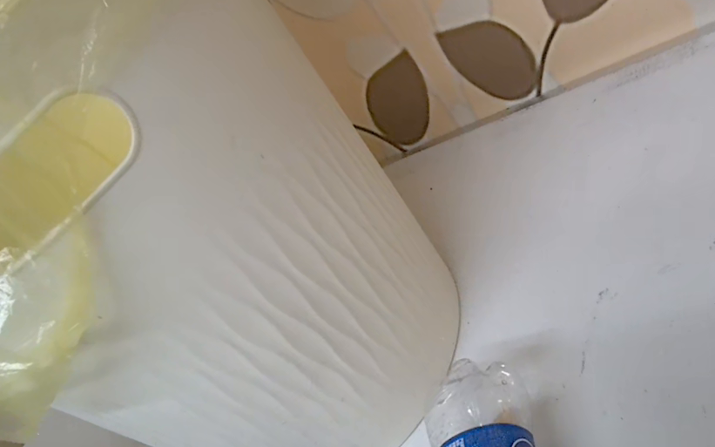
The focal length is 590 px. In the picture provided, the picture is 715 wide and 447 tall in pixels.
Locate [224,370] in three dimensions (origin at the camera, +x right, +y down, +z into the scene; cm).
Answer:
(-6.5, 7.1, 31.0)

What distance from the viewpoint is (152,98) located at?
0.848ft

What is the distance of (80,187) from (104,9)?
61 mm

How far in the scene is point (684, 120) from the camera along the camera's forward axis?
413mm

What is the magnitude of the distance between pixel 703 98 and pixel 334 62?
335 mm

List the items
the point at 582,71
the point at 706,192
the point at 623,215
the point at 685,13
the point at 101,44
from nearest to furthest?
the point at 101,44 < the point at 706,192 < the point at 623,215 < the point at 685,13 < the point at 582,71

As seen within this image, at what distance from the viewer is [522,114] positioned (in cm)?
54.0

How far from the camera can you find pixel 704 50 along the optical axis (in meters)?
0.438

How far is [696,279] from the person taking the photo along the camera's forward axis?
331mm

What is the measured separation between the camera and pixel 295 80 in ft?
1.090

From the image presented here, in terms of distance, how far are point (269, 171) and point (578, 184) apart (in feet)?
0.853

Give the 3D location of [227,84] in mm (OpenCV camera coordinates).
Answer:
(-53, -55, 283)

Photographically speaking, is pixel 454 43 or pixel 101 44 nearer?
pixel 101 44

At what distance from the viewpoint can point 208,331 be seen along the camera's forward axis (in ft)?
0.972

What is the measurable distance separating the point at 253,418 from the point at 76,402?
0.278 ft

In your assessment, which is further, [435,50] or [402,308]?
[435,50]

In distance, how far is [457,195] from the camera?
1.740 ft

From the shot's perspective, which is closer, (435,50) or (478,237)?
(478,237)

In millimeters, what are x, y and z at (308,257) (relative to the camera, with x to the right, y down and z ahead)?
(-22, 18, 318)

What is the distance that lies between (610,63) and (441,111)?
16.6 centimetres

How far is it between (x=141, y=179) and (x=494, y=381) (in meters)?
0.199

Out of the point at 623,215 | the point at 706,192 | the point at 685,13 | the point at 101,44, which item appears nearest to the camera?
the point at 101,44

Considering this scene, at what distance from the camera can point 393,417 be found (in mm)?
380
